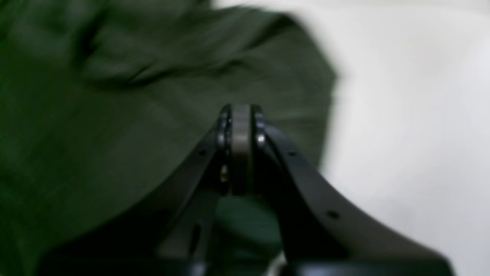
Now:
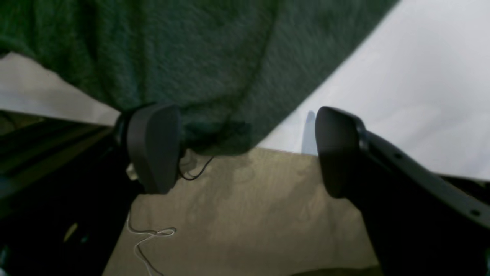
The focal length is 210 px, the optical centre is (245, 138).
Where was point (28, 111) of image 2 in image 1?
out of view
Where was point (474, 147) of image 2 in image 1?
out of view
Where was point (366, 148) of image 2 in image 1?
on the gripper
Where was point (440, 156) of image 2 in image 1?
out of view
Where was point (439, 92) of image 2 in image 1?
out of view
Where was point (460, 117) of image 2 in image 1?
out of view
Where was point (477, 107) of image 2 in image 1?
out of view
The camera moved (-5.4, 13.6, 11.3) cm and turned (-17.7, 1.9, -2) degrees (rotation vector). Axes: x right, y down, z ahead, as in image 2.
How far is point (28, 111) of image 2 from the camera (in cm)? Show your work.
Match in image 1: out of view, so can't triangulate
Estimated depth ≈ 11.3 cm
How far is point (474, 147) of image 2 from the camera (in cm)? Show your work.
Match in image 1: out of view, so can't triangulate
Estimated depth ≈ 14.3 cm
